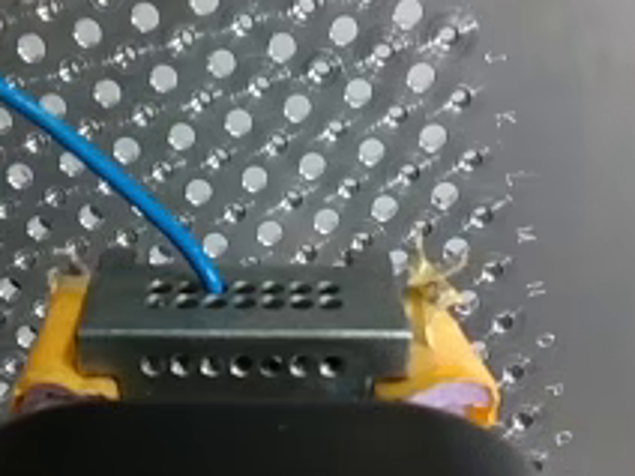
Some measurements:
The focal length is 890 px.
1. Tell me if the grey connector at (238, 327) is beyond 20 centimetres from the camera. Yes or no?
no
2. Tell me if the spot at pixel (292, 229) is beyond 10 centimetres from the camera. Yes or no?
yes
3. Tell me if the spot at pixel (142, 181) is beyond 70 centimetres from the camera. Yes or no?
no
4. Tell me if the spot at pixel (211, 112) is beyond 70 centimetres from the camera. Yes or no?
no
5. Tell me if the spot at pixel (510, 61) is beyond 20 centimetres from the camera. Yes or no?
yes
